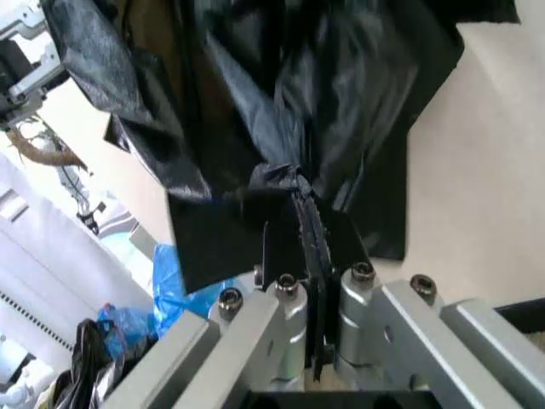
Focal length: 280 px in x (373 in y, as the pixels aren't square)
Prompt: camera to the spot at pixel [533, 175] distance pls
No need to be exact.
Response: 34 centimeters

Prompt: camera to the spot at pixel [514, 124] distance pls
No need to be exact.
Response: 32 centimeters

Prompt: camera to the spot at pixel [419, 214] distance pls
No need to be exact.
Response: 42 centimeters

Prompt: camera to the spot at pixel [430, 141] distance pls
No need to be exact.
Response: 36 centimeters

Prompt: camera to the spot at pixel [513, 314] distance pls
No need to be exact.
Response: 45 centimeters

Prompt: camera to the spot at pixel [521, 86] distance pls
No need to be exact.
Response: 30 centimeters

